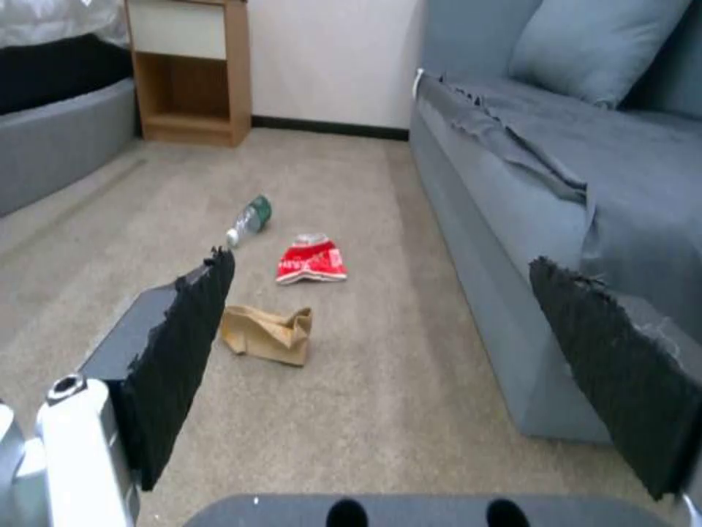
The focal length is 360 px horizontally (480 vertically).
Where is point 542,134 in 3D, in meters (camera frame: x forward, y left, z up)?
(0.665, -0.360, 0.181)

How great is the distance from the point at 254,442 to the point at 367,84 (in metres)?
1.534

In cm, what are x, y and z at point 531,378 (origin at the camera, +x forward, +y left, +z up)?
(54.2, -27.6, -13.3)

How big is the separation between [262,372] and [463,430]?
0.354 metres

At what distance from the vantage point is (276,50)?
172.8 cm

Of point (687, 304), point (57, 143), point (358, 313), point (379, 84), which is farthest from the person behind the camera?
point (379, 84)

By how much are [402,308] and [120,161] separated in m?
1.158

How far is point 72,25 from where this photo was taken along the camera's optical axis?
44.56 inches

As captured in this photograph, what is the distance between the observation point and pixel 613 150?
627 millimetres

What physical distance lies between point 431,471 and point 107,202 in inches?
42.55

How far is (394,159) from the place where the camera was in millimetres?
1611

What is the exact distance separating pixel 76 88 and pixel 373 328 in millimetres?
1184

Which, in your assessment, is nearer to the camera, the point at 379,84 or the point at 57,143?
the point at 57,143

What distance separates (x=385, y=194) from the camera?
129.9 cm

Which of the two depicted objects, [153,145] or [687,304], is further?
[153,145]

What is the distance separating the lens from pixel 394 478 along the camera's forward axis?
1.685 ft

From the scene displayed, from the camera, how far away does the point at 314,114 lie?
5.983 ft

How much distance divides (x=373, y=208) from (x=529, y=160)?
0.668m

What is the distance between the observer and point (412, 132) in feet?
5.420

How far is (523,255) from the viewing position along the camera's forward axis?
53.5 centimetres

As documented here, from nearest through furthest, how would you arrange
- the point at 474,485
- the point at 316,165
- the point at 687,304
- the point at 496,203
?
the point at 687,304, the point at 474,485, the point at 496,203, the point at 316,165

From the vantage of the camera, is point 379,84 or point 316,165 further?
point 379,84

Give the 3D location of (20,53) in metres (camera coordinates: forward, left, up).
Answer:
(0.982, 0.914, 0.434)
